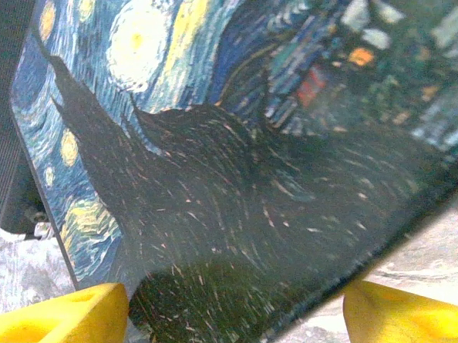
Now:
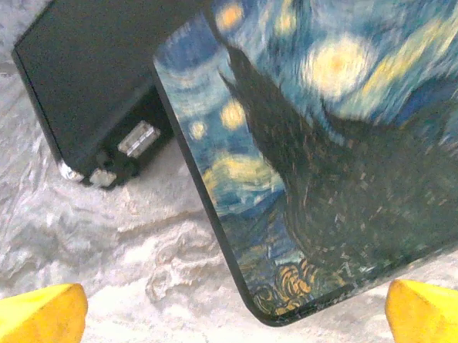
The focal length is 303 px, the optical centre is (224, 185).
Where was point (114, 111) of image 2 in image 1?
[19, 161]
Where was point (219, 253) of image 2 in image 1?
hidden
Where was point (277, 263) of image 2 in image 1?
[131, 341]
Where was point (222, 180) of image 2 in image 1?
[73, 234]
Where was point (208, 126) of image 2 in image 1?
[54, 166]
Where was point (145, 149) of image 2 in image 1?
hidden
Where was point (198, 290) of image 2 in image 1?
hidden
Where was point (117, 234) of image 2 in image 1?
hidden
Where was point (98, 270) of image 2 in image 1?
hidden
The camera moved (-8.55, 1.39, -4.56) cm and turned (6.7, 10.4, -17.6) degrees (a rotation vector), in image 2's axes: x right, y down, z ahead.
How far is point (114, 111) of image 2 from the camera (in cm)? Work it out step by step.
Same point in image 1: (19, 161)
Lens distortion: small
With the camera's turn undone = (19, 161) rotated by (-6.7, -10.4, 17.6) degrees = (-53, 117)
Disparity in x = -53 - 114 = -167 px
Pixels from centre = -53 - 224 = -277 px
Depth = (focal length × move right - pixels from centre × move ahead) / disparity = (303 × (-8.55) - (-277) × (-4.56)) / (-167) = (-2590.65 - 1263.12) / (-167) = -3853.77 / (-167) = 23.1 cm
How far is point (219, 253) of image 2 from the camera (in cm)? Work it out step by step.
Same point in image 1: hidden, so can't triangulate
Depth ≈ 23.4 cm
